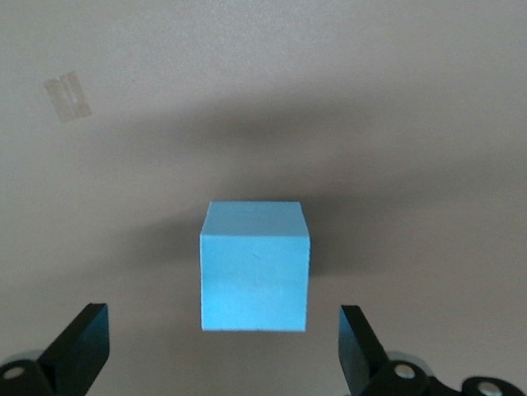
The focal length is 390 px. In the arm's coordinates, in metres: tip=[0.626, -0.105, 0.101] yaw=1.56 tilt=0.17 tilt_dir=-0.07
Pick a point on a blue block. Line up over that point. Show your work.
Blue block: at (256, 266)
Spot straight below the gripper: (230, 271)
Gap right in the picture ≈ 0.013 m
Gap up in the picture ≈ 0.002 m
Picture right, in the arm's axes = (cos(yaw), sin(yaw)) = (cos(1.56), sin(1.56)) = (0.011, 1.000)
Picture up, in the arm's axes = (-sin(yaw), cos(yaw)) = (-1.000, 0.011)
Move = gap right × picture right + gap up × picture up = 0.013 × (0.011, 1.000) + 0.002 × (-1.000, 0.011) = (-0.002, 0.013) m
Target = tip + move = (0.626, -0.105) + (-0.002, 0.013) = (0.624, -0.092) m
Distance to move = √((-0.002)² + 0.013²) = 0.013 m
Already lined up (within 0.02 m)? 0.013 < 0.02, so yes
